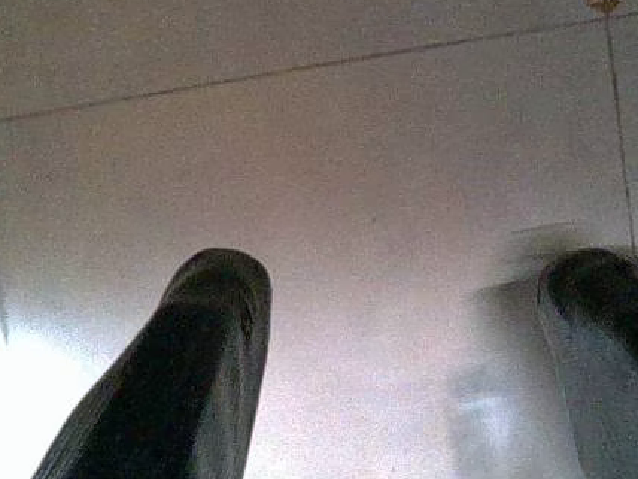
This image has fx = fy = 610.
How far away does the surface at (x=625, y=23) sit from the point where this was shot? 0.493 meters
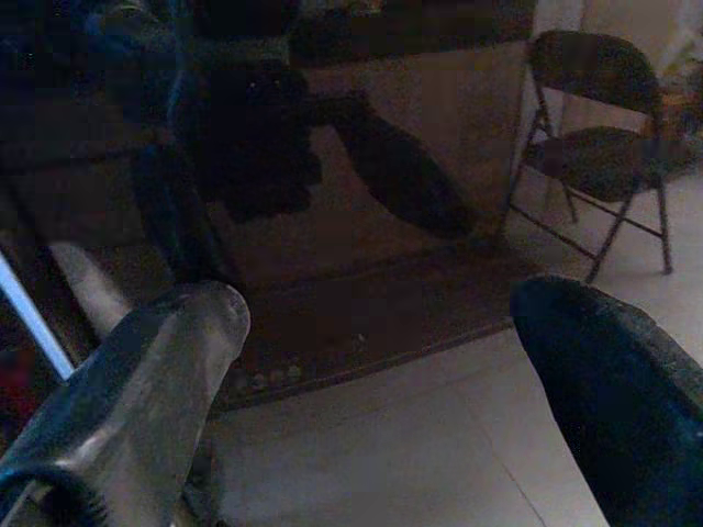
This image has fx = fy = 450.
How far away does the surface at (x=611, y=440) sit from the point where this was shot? 0.069 meters
